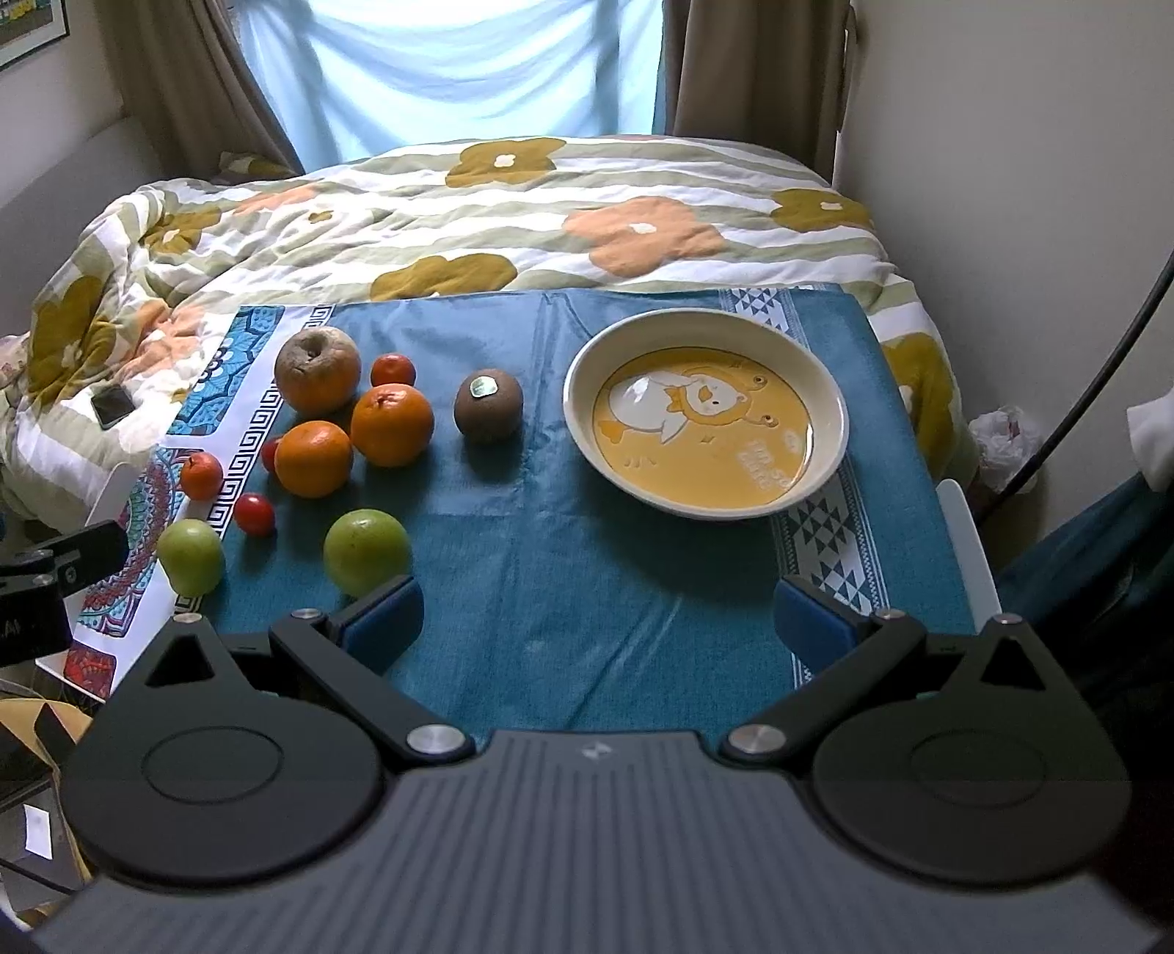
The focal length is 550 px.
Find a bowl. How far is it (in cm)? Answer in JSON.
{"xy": [705, 335], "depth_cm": 43.6}
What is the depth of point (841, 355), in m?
0.439
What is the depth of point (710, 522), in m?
0.343
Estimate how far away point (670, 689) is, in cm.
27.4
